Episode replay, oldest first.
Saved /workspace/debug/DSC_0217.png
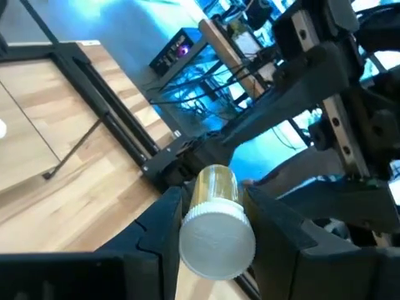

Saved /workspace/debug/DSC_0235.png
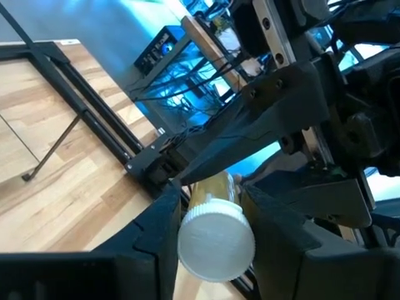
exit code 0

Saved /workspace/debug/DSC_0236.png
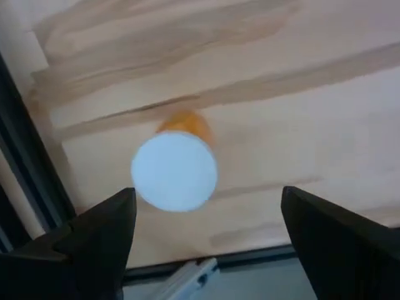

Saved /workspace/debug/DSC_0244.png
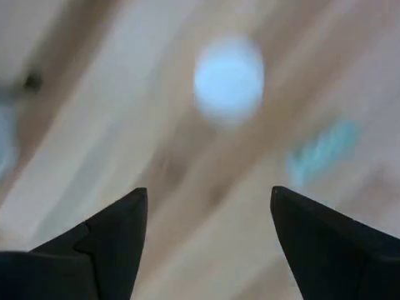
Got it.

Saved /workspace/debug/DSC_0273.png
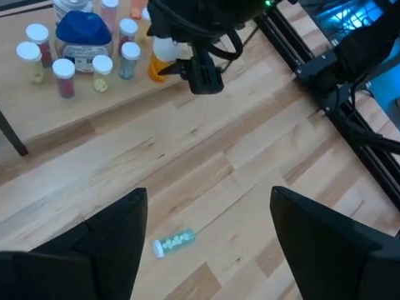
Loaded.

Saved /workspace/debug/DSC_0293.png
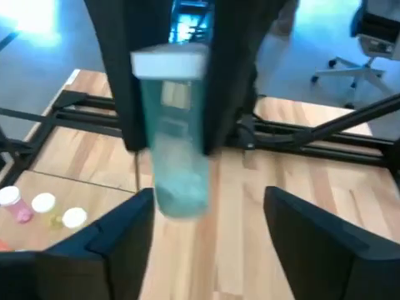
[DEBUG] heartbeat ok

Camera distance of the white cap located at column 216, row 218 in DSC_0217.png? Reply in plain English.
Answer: The depth is 7.9cm.
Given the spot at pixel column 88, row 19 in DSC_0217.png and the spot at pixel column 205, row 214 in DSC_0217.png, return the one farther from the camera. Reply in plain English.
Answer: The spot at pixel column 88, row 19 in DSC_0217.png lies farther out.
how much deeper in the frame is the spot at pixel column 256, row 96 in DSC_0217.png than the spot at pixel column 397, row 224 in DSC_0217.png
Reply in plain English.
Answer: The spot at pixel column 256, row 96 in DSC_0217.png is farther by 149.4cm.
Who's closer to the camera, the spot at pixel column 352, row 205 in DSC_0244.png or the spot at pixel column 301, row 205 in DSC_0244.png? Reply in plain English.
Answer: The spot at pixel column 301, row 205 in DSC_0244.png, I think.
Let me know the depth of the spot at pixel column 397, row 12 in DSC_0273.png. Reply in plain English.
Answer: Estimated at 45.7cm.
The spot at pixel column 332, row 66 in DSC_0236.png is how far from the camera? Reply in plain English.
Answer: I'd estimate 18.3cm.
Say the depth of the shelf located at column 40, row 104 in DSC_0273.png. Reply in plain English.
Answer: That's 36.9cm.
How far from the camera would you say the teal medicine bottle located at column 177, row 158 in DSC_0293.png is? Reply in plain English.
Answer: Maybe 9.4cm.
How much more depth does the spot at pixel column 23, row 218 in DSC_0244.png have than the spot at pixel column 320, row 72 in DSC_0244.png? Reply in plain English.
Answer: About 3.7cm.
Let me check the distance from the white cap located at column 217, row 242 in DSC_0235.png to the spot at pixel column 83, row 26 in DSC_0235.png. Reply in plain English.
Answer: Roughly 269.7cm.
